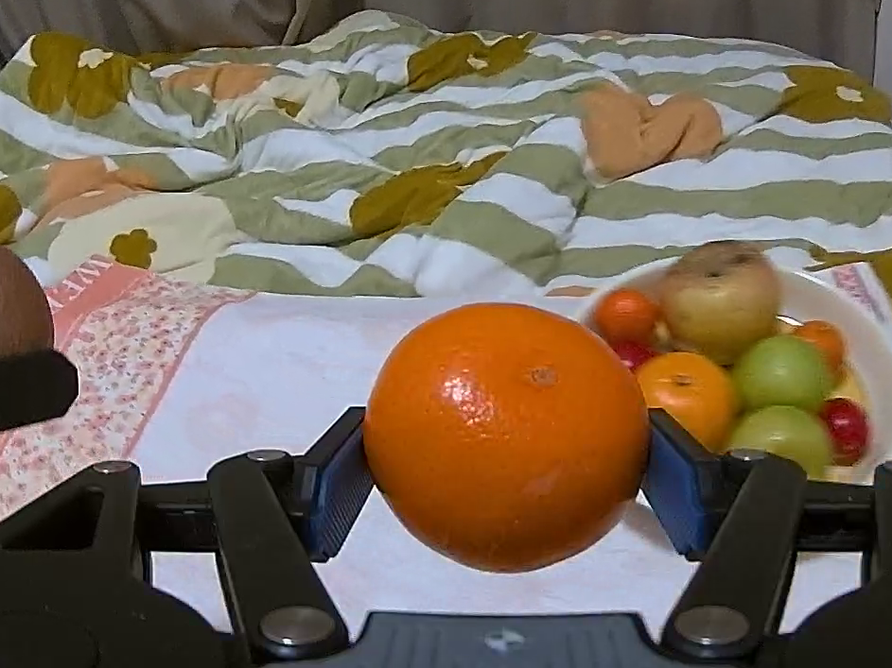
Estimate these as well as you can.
Comparing the real sizes of the large russet apple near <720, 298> and the orange near <504, 421>, the larger is the large russet apple.
To place the white fruit bowl near <888, 383> at the orange near <504, 421>, the robot would have to move it horizontally to the left in the image.
Horizontal move in the image needed to bring the orange near <504, 421> to the large russet apple: right.
Along the camera's depth axis, the white fruit bowl near <888, 383> relative to the orange near <504, 421> is farther.
Against the large russet apple, in depth from the camera, the orange near <504, 421> is closer.
